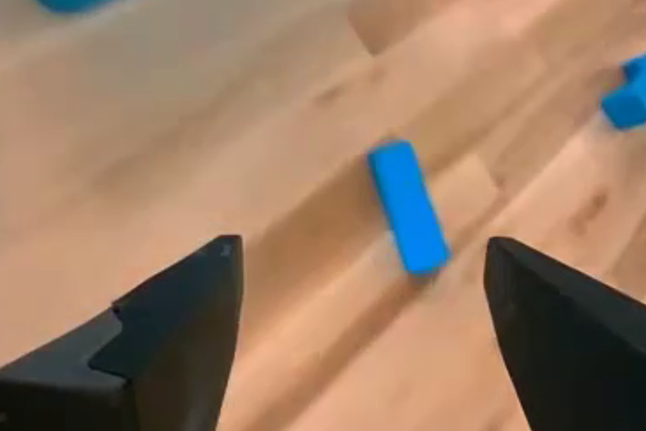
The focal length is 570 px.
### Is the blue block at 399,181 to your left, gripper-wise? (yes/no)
no

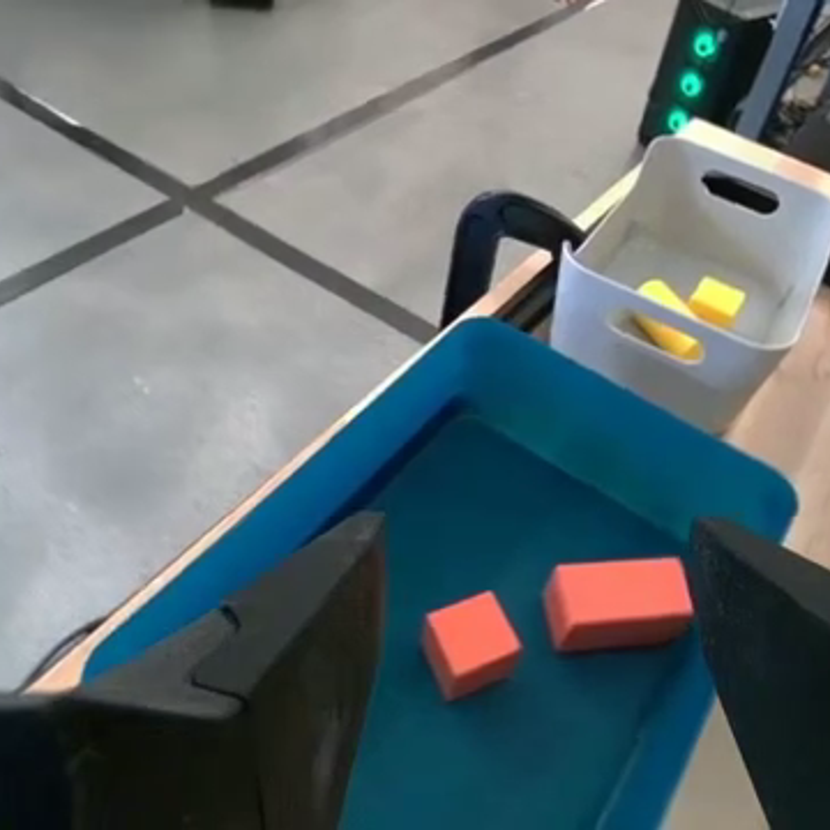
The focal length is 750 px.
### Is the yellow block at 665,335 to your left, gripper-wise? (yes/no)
no

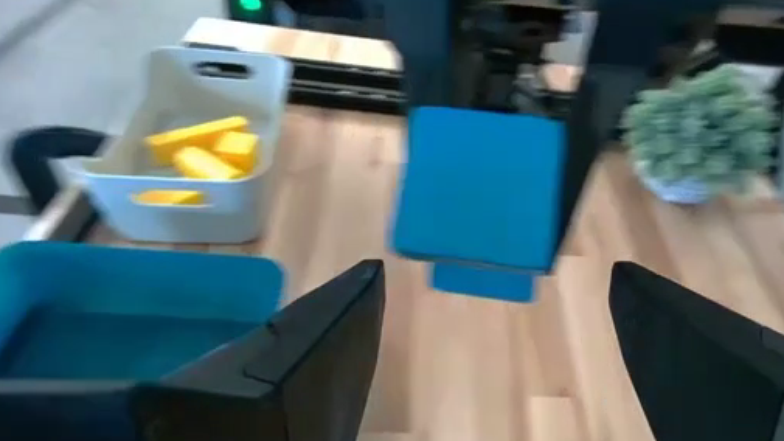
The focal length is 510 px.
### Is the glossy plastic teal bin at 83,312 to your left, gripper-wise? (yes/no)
yes

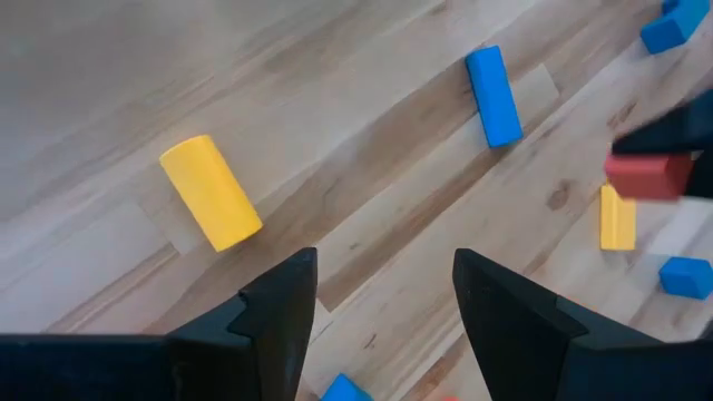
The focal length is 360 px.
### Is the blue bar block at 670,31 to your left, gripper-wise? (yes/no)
no

